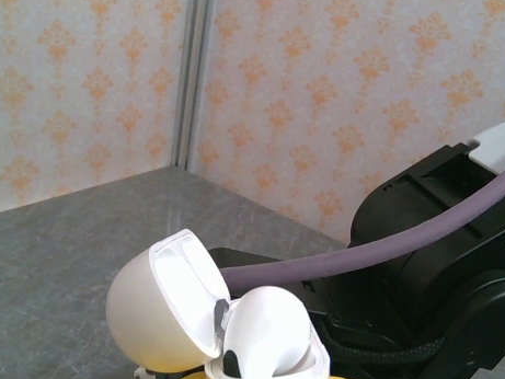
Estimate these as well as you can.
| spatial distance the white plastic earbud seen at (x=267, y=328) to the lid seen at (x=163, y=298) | 2 cm |
